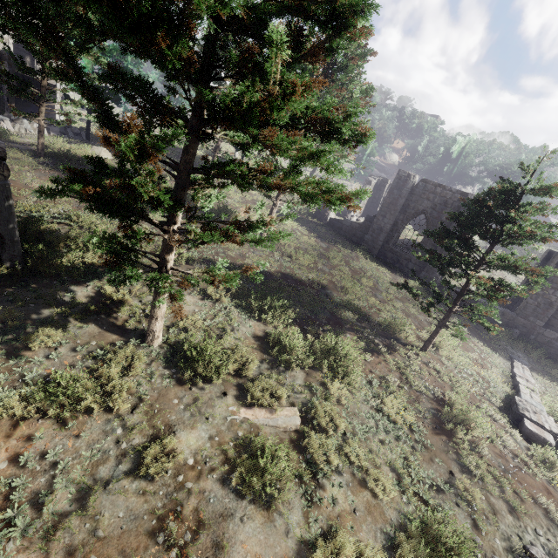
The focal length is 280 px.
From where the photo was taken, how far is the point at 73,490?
4488 millimetres

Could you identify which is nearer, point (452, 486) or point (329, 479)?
point (329, 479)

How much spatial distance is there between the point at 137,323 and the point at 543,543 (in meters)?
11.6

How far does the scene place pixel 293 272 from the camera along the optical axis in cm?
1424

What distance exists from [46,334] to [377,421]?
8852 millimetres

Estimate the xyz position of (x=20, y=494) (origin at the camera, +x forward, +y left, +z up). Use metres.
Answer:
(4.24, 3.93, -3.28)

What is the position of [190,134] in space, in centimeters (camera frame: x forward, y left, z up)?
(573, 182, 297)

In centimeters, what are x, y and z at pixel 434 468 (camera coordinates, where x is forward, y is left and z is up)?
(746, -416, -507)

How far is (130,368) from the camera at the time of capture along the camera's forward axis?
21.9 feet

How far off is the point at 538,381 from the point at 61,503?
1948 cm

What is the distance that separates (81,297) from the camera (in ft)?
26.2

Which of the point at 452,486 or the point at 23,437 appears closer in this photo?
the point at 23,437

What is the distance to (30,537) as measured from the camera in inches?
156

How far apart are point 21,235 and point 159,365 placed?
703 cm

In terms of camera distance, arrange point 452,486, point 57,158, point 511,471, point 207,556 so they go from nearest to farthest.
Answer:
point 207,556, point 452,486, point 511,471, point 57,158

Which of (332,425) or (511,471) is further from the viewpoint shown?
(511,471)

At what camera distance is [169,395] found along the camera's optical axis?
20.9 ft

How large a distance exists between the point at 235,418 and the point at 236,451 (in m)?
0.74

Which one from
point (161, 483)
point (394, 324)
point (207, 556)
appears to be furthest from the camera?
point (394, 324)

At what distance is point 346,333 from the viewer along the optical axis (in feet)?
36.9

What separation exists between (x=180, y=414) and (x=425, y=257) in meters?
11.2

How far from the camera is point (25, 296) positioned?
723cm

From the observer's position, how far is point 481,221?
9.62 meters
